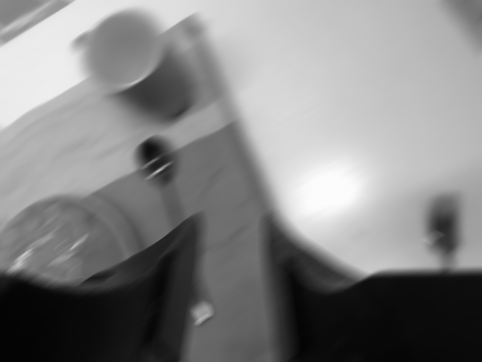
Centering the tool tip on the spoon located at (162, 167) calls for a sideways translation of 8 cm to the left.
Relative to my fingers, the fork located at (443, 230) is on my right.
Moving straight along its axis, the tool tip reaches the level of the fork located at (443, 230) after 6 cm.
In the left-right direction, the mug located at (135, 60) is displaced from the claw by 10 cm to the left.
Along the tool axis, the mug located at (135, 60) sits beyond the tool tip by 19 cm.
